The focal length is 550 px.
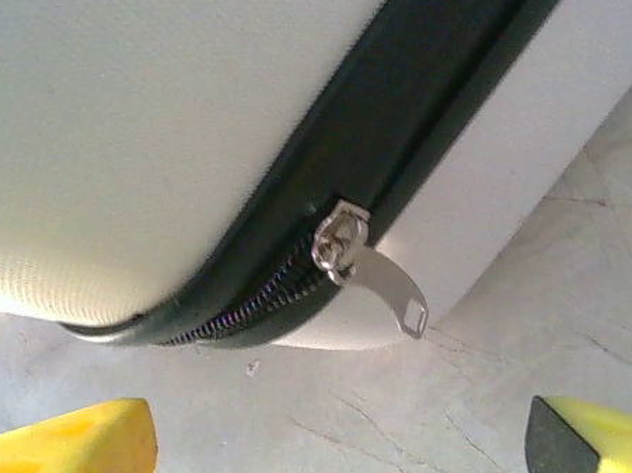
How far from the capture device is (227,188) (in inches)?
3.93

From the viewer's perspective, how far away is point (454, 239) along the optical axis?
159mm

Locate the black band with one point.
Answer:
[451,93]

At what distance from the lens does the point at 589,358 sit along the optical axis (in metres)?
0.170

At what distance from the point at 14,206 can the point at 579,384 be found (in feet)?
0.531

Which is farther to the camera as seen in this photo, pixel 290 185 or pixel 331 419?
pixel 331 419

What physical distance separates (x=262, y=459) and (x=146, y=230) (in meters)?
0.166

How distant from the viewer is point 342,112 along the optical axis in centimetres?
10.0

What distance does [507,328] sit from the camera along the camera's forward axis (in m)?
0.188

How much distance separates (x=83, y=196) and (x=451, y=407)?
14.9cm

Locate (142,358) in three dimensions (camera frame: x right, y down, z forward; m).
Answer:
(-0.093, 0.066, 0.301)

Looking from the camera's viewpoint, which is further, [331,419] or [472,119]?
[331,419]

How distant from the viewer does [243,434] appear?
0.243 m

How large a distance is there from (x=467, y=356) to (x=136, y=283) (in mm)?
130

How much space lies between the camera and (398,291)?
13.8cm

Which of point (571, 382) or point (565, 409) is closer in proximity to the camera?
point (565, 409)

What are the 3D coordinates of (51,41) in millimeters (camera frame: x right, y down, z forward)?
(-35, -26, 73)

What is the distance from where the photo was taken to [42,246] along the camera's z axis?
0.089 metres
